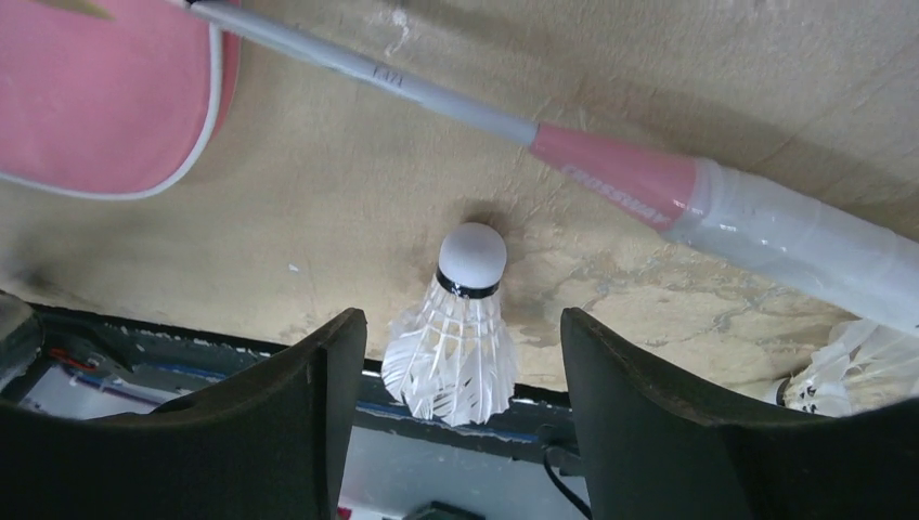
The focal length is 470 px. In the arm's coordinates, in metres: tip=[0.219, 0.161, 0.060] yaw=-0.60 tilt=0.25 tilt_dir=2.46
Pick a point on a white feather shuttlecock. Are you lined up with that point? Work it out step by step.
White feather shuttlecock: pixel (859, 376)
Spot straight below the gripper: (497, 205)
Offset right in the picture ≈ 0.164 m
Offset up in the picture ≈ -0.061 m
Picture right, in the arm's axes = (cos(yaw), sin(yaw)) = (cos(-0.60), sin(-0.60)) = (0.825, -0.565)
Picture up, in the arm's axes = (-sin(yaw), cos(yaw)) = (0.565, 0.825)
Move = offset right * picture right + offset up * picture up = 0.164 * (0.825, -0.565) + (-0.061) * (0.565, 0.825) = (0.101, -0.143) m
Target = tip + move = (0.219, 0.161) + (0.101, -0.143) = (0.320, 0.018) m
Length of the move = sqrt(0.101^2 + (-0.143)^2) = 0.175 m
Lined up (within 0.02 m)? 0.175 >= 0.02, so no
